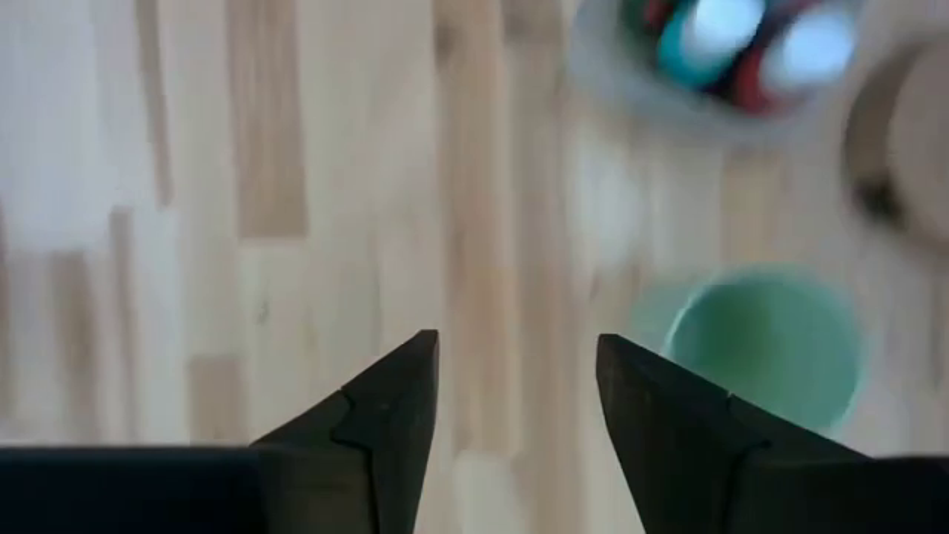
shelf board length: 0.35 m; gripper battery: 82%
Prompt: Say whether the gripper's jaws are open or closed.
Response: Open

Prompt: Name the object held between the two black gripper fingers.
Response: Nothing is held between them.

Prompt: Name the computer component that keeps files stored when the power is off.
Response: A storage drive, such as an SSD

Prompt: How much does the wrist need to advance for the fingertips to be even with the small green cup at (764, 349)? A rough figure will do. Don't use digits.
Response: ten centimetres

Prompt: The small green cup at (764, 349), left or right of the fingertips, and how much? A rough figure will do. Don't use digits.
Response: twelve centimetres to the right

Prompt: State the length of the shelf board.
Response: The shelf board is 0.35 m long.

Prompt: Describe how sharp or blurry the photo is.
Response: The whole photo is rather soft, with the objects at the upper right especially blurry.

